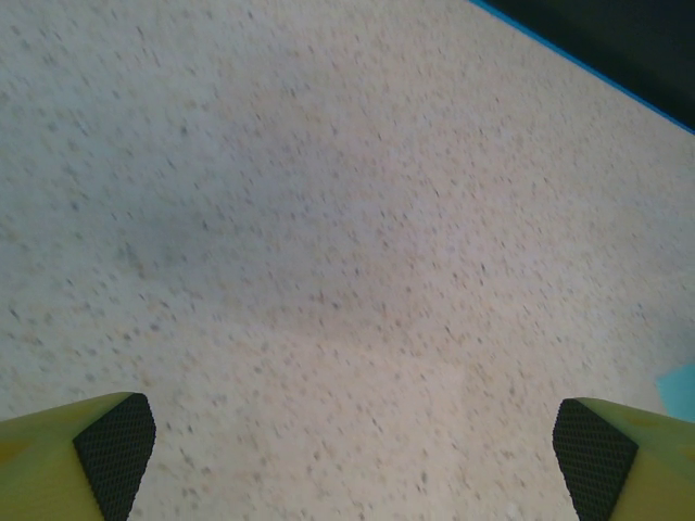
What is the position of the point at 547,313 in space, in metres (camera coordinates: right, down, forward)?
(0.148, 0.039, 0.310)

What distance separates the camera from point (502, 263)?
0.307 metres

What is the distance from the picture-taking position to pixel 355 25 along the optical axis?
0.321 meters

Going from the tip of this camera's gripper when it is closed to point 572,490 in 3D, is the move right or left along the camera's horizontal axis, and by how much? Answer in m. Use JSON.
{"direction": "right", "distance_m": 0.045}

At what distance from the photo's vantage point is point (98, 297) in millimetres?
194

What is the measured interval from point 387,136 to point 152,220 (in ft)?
0.547

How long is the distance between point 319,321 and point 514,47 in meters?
0.341

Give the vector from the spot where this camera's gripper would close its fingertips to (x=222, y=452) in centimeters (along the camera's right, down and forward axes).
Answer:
(-5.9, 5.5, 10.2)

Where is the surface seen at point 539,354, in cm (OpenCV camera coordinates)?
(13.4, 6.6, 29.4)

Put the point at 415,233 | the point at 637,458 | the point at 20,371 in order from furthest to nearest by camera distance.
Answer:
the point at 415,233 > the point at 20,371 > the point at 637,458

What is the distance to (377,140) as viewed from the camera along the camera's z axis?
0.294m

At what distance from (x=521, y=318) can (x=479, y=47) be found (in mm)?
248

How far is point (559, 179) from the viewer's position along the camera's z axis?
36.7cm

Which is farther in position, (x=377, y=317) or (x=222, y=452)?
(x=377, y=317)

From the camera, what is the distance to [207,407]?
198 millimetres

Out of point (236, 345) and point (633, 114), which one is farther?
point (633, 114)

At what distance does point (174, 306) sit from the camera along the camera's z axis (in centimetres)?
20.6

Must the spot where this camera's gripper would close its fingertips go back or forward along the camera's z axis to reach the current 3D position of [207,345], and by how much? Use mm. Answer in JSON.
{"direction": "forward", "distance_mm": 114}

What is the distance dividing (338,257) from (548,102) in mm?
286

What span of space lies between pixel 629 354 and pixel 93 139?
39.9cm

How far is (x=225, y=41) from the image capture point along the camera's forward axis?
0.876ft

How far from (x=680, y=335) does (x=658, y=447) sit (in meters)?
0.393

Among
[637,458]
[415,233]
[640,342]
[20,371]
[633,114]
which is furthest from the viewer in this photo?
[633,114]

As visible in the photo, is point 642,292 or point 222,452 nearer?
point 222,452

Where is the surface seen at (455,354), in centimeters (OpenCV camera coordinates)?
(6.8, 5.9, 26.6)

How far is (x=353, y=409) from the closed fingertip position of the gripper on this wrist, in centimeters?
14.2

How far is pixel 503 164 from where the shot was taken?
1.120ft
